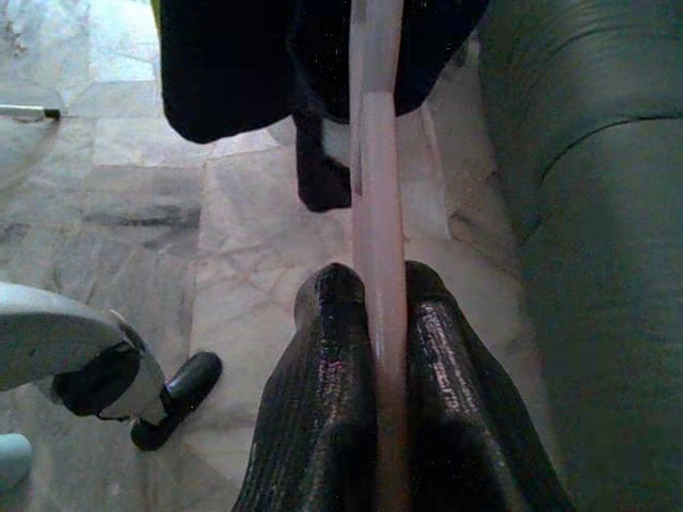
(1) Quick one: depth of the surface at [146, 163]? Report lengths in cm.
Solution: 96.5
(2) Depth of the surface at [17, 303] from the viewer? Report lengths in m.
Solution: 0.319
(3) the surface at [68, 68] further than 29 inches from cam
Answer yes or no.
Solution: yes
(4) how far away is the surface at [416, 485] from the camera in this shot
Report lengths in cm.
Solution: 6.3
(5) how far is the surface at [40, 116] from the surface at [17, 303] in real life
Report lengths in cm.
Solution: 92.0
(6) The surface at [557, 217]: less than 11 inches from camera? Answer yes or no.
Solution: no
